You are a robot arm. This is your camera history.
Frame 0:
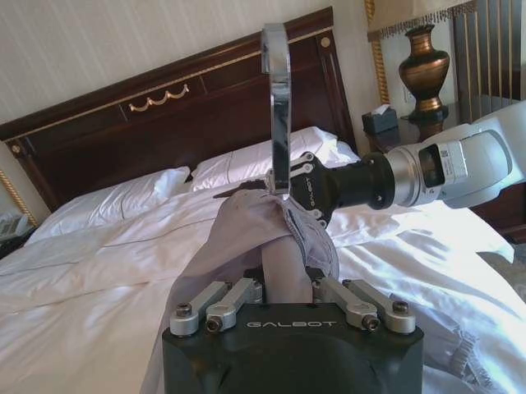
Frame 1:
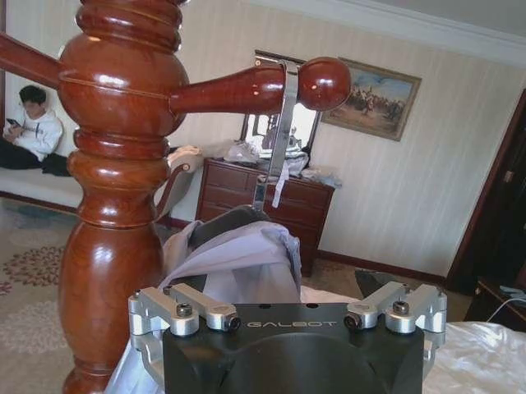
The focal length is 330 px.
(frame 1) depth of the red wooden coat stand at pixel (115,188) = 0.23 meters
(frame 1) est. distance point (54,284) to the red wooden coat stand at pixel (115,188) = 2.35 meters
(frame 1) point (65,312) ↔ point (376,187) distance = 3.39 meters
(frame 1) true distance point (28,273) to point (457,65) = 3.97 meters
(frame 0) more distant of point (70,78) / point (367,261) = Point (70,78)
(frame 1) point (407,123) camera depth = 3.19 meters
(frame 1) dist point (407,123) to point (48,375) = 3.35 meters
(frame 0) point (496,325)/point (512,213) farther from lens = Point (512,213)
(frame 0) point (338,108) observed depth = 1.74 meters
